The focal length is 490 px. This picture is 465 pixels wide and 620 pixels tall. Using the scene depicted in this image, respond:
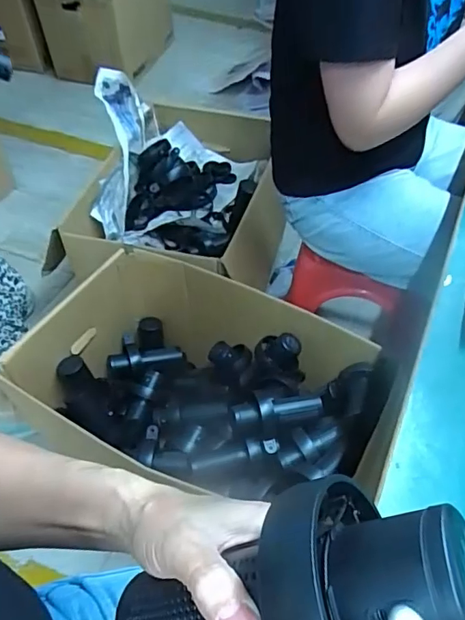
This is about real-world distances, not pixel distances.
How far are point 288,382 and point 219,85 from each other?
1.947 m

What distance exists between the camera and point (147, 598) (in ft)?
0.775

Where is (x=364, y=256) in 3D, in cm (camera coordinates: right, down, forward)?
(25.1, -8.9, 91.8)

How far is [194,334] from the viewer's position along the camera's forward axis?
1.231 m

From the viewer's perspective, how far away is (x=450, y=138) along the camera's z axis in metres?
1.003

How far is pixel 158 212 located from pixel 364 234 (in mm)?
729

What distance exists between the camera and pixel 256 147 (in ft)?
5.244

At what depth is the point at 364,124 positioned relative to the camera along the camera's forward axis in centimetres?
75.8

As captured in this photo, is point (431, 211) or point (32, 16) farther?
point (32, 16)

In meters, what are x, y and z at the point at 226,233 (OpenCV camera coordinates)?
(-0.006, -0.189, 1.408)

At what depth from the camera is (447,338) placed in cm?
48.0

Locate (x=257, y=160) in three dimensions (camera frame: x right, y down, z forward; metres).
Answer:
(0.088, -0.430, 1.581)

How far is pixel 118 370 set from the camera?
118.2 centimetres

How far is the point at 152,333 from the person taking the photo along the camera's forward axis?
4.081 ft

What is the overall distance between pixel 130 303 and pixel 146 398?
0.764ft

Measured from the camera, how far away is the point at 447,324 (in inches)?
19.28

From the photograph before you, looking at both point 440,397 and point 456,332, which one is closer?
point 440,397

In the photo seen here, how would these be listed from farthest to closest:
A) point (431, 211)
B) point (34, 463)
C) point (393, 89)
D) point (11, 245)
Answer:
point (11, 245) → point (431, 211) → point (393, 89) → point (34, 463)

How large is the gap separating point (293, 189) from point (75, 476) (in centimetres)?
75.6

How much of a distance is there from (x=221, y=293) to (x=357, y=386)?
38.2 centimetres

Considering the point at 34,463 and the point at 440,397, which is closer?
the point at 34,463

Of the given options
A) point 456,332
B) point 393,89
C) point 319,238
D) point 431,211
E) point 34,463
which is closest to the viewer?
point 34,463

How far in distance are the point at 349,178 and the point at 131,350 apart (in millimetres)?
640
